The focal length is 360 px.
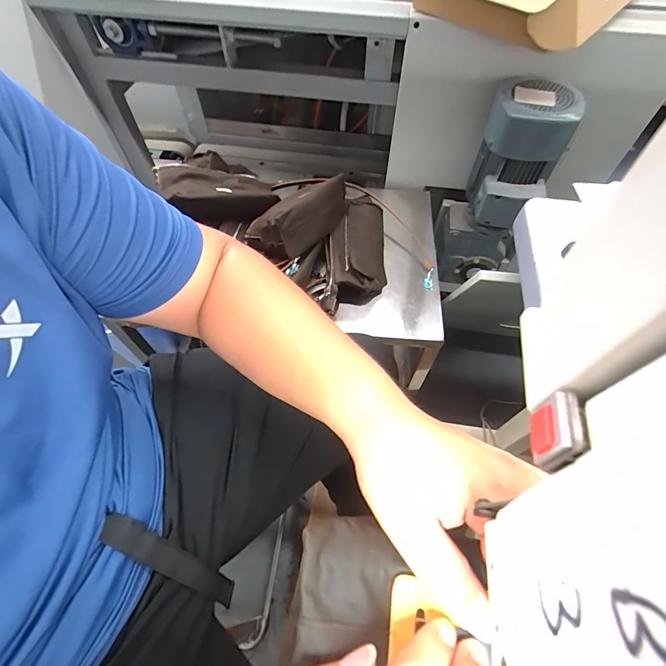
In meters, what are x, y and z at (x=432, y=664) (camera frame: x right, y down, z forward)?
(0.044, 0.146, 0.160)

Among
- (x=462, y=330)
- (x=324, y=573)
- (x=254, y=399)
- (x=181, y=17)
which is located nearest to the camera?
(x=324, y=573)

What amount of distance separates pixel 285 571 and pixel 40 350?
0.88 meters

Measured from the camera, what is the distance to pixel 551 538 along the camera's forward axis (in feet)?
0.38

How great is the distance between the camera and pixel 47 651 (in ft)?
0.87

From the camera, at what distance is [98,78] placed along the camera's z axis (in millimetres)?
874

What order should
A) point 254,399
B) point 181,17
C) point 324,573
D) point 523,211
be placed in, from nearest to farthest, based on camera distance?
point 324,573
point 254,399
point 523,211
point 181,17

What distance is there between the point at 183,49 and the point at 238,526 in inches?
38.98

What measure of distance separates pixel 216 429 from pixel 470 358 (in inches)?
41.30

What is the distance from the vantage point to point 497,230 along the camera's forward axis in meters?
0.84

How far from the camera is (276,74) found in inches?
34.06

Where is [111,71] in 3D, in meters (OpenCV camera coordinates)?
(-0.541, -0.639, 0.884)

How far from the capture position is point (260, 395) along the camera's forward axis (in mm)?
449

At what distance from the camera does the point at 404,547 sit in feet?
0.63

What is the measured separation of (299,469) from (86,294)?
353 mm

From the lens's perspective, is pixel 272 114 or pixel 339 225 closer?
pixel 339 225

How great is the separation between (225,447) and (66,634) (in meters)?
0.19

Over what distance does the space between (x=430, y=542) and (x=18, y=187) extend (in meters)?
0.29

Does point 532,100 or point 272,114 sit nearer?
point 532,100

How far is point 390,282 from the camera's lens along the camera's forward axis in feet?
2.68

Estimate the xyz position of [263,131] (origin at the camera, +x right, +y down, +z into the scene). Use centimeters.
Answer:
(-28.1, -81.2, 146.1)

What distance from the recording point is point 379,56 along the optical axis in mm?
775

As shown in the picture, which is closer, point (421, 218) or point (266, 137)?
point (421, 218)
